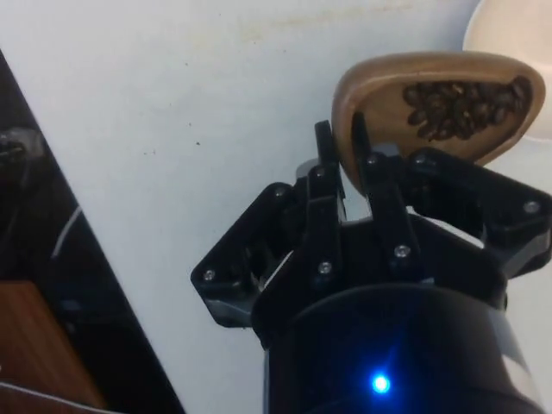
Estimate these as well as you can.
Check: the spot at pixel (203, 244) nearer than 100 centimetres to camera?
Yes.
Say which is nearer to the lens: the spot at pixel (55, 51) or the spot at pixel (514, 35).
The spot at pixel (514, 35).
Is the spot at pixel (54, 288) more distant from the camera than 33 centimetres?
Yes.
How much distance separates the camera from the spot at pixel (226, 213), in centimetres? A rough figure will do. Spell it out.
Fifty-three centimetres.
